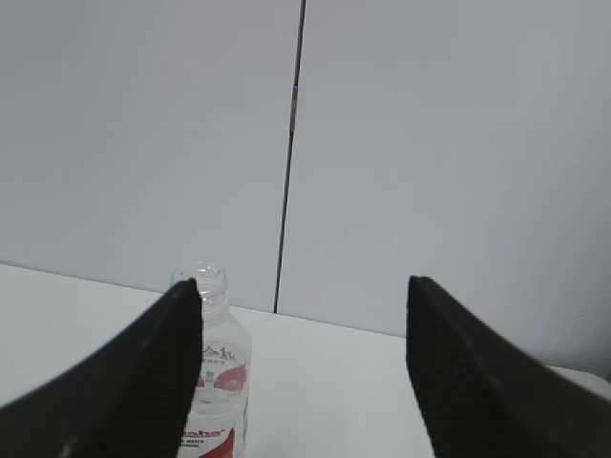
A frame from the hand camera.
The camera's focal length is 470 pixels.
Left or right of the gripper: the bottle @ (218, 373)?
left

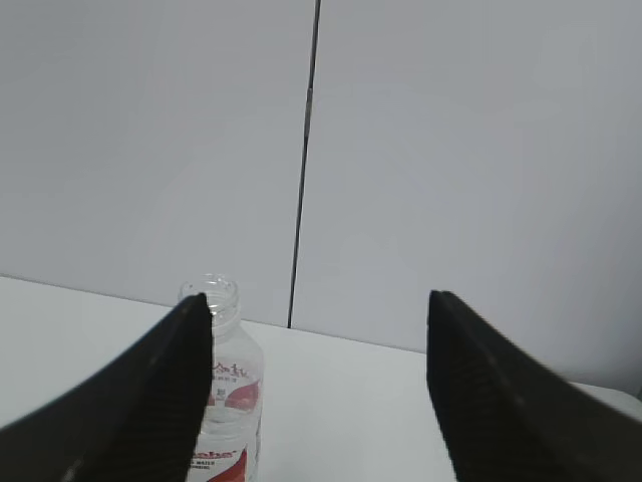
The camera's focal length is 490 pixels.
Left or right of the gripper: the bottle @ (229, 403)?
left

